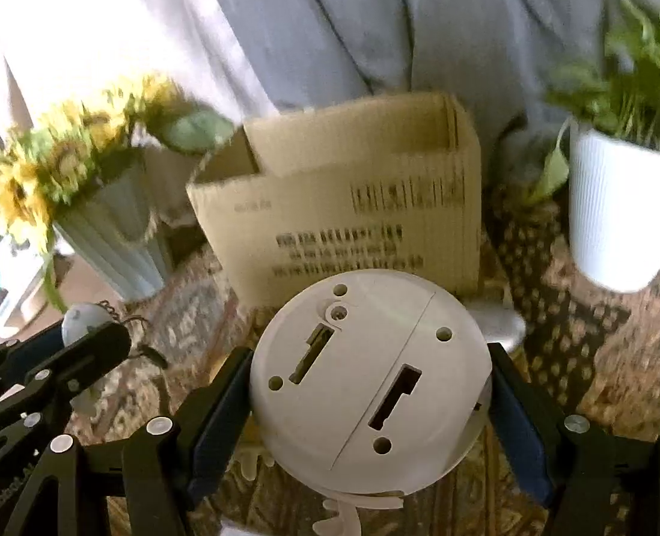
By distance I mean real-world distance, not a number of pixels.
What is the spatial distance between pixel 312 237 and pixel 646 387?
0.302 metres

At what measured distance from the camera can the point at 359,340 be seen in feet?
0.316

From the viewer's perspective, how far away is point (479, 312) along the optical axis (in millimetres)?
277

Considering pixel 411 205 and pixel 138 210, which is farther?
pixel 138 210

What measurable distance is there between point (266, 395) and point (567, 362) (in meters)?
0.259

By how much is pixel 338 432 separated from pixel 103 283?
542 millimetres

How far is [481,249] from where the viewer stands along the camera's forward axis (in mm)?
364

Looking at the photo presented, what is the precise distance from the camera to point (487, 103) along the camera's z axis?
321mm

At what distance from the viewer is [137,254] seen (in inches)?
15.77

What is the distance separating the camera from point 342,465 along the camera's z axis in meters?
0.080

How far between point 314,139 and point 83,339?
32.2cm

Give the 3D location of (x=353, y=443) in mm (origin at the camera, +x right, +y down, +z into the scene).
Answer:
(5, 42, 82)

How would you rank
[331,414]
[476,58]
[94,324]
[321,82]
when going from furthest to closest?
[321,82]
[476,58]
[94,324]
[331,414]

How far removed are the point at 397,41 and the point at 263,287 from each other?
0.936ft

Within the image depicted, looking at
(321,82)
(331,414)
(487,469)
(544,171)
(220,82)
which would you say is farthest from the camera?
(220,82)

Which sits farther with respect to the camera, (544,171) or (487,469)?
(544,171)

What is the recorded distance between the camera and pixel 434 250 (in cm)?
28.8

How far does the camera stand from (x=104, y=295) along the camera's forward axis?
0.472 meters

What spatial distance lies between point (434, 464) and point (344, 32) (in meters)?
0.382

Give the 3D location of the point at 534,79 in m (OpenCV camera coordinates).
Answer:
(0.250, -0.235, 0.364)

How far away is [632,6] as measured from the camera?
0.539 feet

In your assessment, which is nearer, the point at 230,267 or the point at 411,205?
the point at 411,205

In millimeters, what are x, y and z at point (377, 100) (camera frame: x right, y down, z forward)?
(46, -170, 347)
